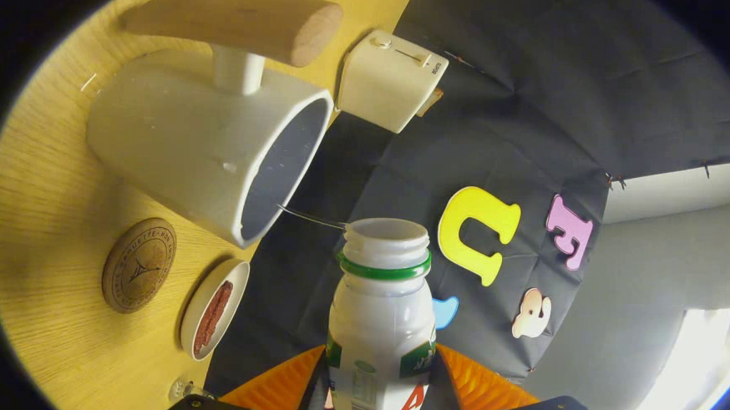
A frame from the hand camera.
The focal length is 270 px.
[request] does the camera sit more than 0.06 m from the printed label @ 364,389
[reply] Yes
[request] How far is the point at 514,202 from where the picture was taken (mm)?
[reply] Approx. 970 mm
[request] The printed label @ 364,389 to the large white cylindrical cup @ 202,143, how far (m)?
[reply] Approx. 0.135 m
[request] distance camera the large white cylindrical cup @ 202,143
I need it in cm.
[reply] Approx. 8.3 cm
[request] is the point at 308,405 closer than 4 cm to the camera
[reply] No
